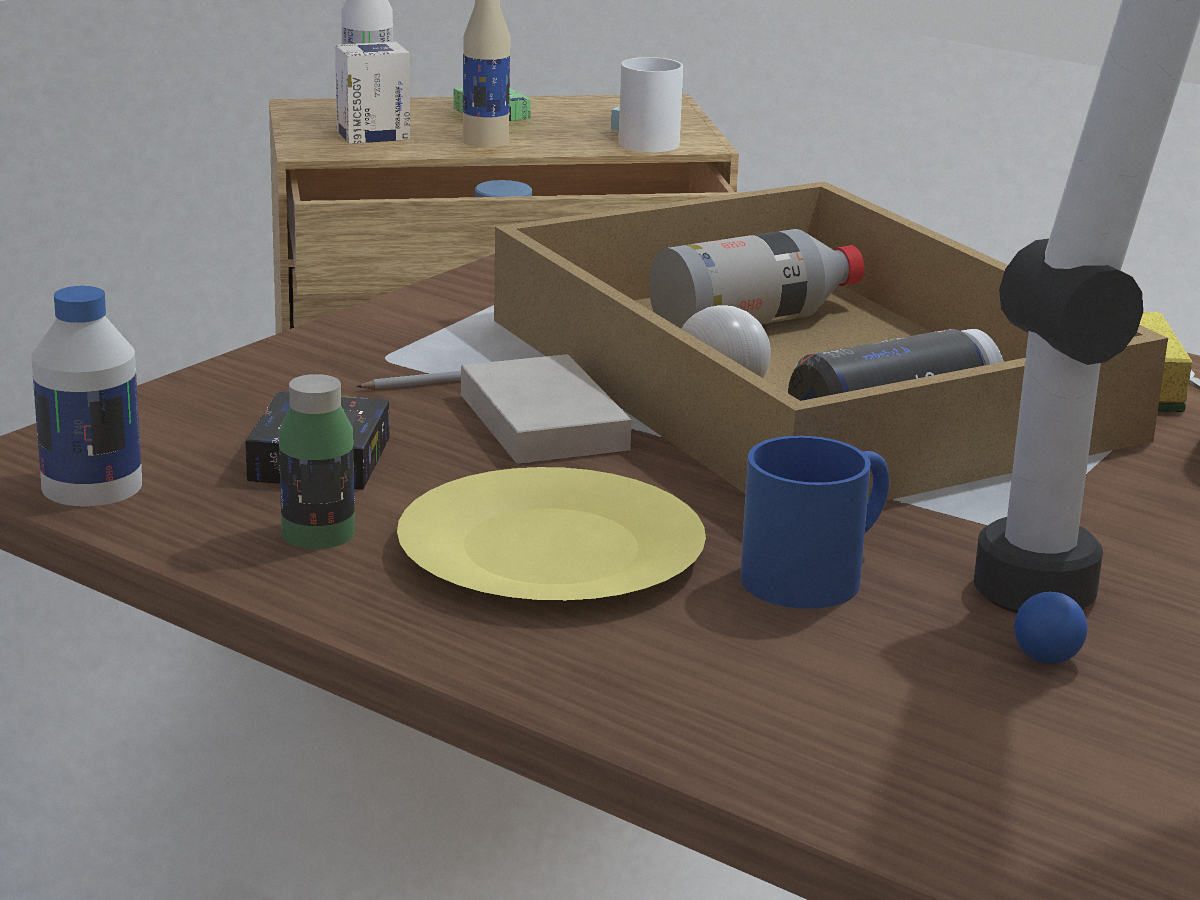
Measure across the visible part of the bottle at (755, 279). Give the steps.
True span ≈ 17.2 cm
Edges: (650, 295), (863, 264)
Span in the image = √((863 − 650)² + (295 − 264)²) = 215 px
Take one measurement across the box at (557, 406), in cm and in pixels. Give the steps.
True span ≈ 9.2 cm
Edges: (478, 415), (613, 401)
Span in the image = √((613 − 478)² + (415 − 401)²) = 136 px
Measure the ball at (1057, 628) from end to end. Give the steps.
True span ≈ 3.9 cm
Edges: (1014, 628), (1087, 628)
Span in the image = 1087 − 1014 = 73 px
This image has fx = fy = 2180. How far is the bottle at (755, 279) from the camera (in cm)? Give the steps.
Distance = focal length × true span ÷ span in the image = 2180 × 17.2 ÷ 215 = 174.4 cm
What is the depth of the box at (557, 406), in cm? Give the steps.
Distance = focal length × true span ÷ span in the image = 2180 × 9.2 ÷ 136 = 147.5 cm
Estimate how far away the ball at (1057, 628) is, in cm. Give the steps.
Distance = focal length × true span ÷ span in the image = 2180 × 3.9 ÷ 73 = 116.5 cm
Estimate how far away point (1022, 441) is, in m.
1.22
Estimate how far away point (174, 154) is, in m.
5.09
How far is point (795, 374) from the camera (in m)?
1.44
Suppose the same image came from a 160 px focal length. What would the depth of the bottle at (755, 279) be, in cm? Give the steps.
Distance = focal length × true span ÷ span in the image = 160 × 17.2 ÷ 215 = 12.8 cm
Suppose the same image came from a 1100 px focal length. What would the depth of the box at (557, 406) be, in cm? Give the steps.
Distance = focal length × true span ÷ span in the image = 1100 × 9.2 ÷ 136 = 74.4 cm
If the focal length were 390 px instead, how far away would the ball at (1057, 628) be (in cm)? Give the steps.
Distance = focal length × true span ÷ span in the image = 390 × 3.9 ÷ 73 = 20.8 cm
